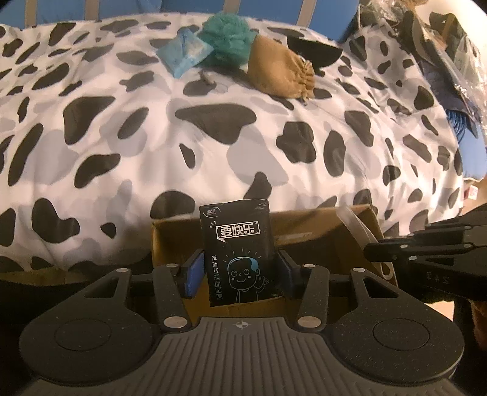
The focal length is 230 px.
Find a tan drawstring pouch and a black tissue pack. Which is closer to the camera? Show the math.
Tan drawstring pouch: pixel (278, 68), depth ≈ 31.6 cm
Black tissue pack: pixel (239, 252), depth ≈ 14.0 cm
Comparison: 14.0 < 31.6
Closer: black tissue pack
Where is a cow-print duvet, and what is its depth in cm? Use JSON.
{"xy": [212, 146], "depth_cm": 26.5}
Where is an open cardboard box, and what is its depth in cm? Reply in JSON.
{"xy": [320, 240], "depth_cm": 31.2}
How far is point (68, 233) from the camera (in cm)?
21.5
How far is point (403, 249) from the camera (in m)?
0.16
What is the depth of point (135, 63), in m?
0.32
